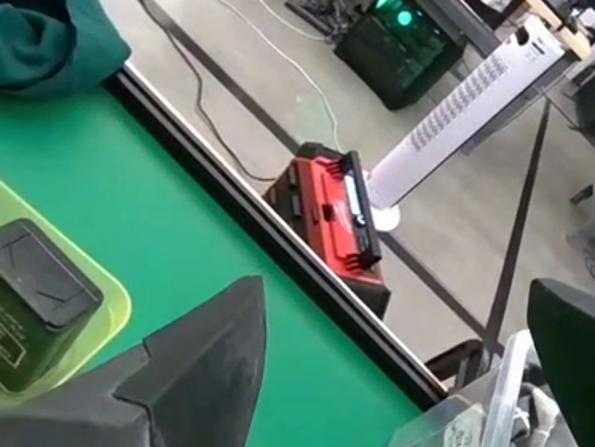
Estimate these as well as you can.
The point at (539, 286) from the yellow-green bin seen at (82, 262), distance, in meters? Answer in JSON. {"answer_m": 0.25}
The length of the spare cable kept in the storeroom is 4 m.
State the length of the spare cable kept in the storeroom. The spare cable is 4 m long.
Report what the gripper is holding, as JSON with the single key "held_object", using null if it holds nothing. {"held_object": null}
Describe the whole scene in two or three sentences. A dark, open gripper is over a green surface, with a yellow-green bin containing a dark, box-shaped object on the left and dark green fabric at the upper left. Beyond the edge of the surface are a red and black device, a tall white tower-shaped object and a black case with a green glow, on a grey floor with dark lines. Part of a clear plastic container is visible at the lower right.
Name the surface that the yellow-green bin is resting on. It is resting on a flat green tabletop with a dark edge.
